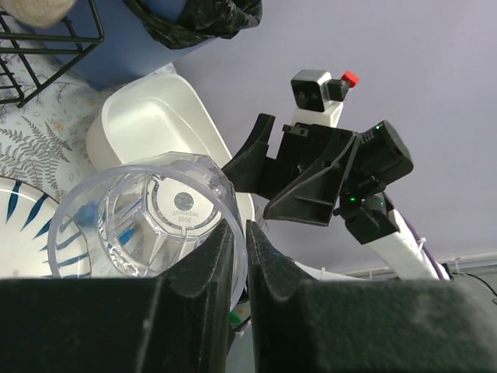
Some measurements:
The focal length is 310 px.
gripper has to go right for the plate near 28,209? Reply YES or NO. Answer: NO
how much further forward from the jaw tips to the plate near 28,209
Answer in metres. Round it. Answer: About 0.12 m.
